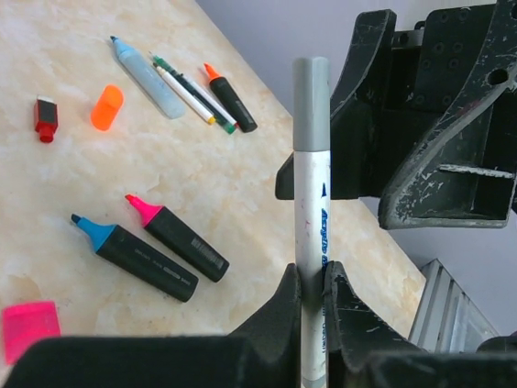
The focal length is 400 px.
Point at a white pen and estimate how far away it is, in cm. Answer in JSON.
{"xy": [190, 100], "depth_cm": 43.5}
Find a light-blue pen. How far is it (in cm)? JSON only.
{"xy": [144, 73], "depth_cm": 39.8}
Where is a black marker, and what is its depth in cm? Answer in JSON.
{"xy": [117, 245], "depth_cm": 27.6}
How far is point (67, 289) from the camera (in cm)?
25.4
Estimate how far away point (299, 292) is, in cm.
11.1
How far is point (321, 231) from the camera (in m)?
0.14
